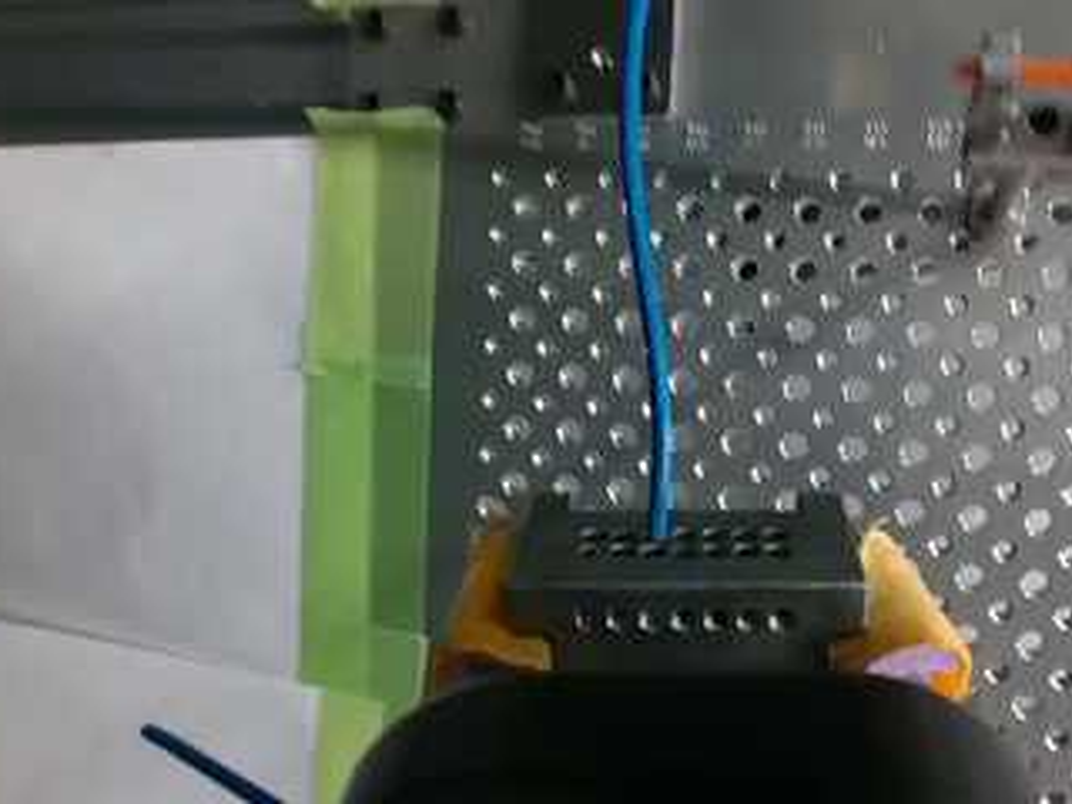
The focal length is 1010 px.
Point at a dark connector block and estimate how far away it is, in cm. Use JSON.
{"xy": [624, 581], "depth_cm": 11.7}
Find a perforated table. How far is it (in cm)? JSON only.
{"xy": [892, 417], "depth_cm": 33.8}
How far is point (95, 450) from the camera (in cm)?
40.8
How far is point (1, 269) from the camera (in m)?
0.414
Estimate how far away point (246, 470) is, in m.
0.390
